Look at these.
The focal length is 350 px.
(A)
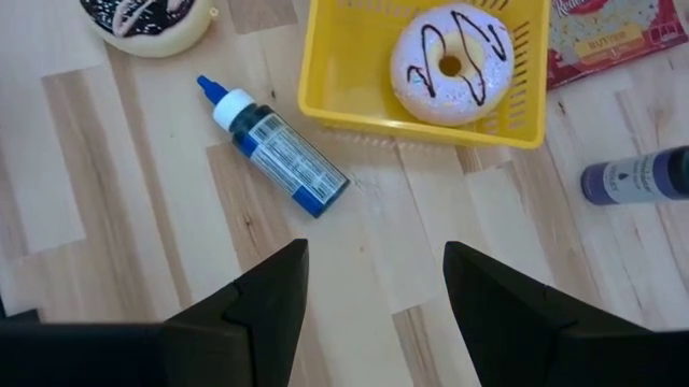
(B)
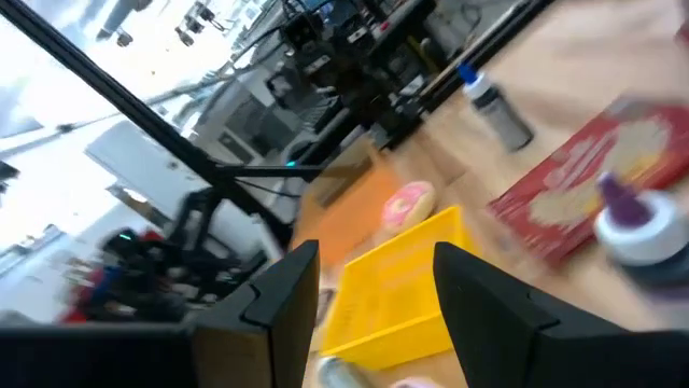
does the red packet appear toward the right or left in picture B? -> right
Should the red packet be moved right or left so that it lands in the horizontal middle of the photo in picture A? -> left
